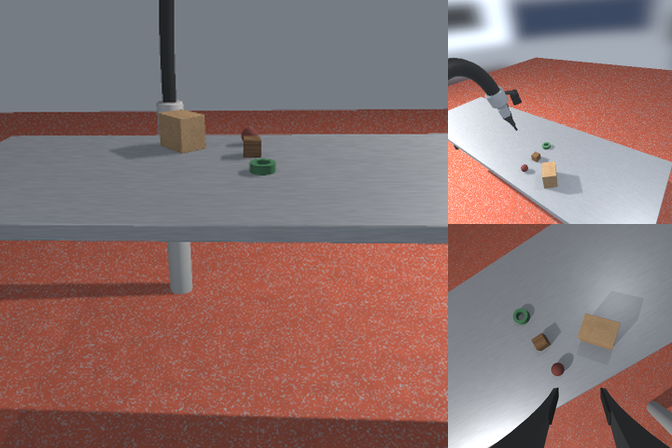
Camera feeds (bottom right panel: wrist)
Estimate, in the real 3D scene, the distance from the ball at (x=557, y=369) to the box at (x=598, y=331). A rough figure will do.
About 161 millimeters, straight-line.
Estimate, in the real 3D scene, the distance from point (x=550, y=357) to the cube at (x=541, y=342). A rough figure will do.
About 61 millimeters, straight-line.
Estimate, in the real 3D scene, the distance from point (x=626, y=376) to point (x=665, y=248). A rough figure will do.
About 856 millimeters, straight-line.
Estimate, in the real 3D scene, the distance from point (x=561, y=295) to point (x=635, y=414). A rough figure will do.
About 992 millimeters, straight-line.
